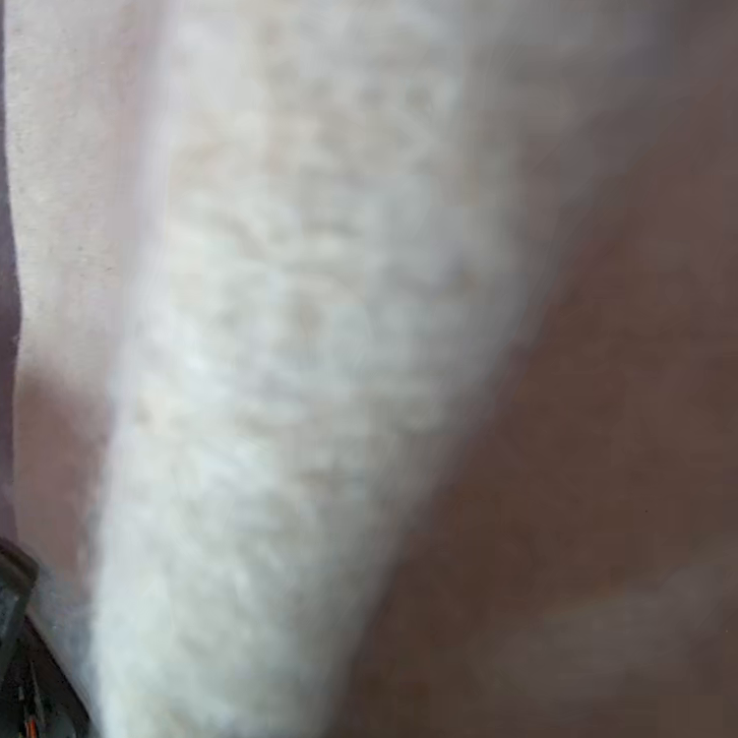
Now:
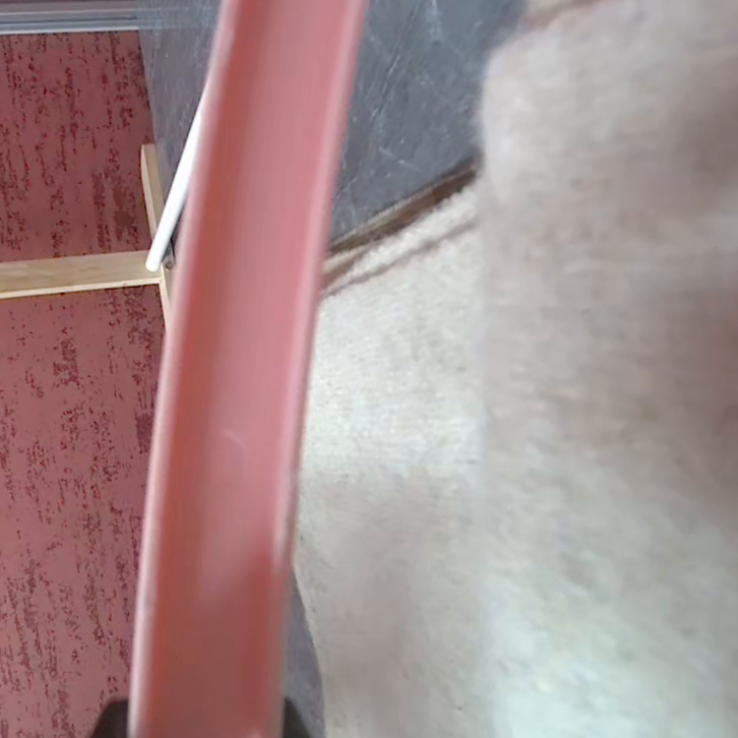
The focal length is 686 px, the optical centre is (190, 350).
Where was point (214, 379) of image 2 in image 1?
moved
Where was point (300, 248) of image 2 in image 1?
moved
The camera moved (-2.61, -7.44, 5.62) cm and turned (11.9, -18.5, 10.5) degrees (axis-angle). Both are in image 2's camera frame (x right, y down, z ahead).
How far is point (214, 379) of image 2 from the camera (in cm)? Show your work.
Same point in image 1: it moved, so can't triangulate
Depth by eye ≈ 7.4 cm
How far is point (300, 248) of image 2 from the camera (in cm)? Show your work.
Same point in image 1: it moved, so can't triangulate
Depth by eye ≈ 7.4 cm
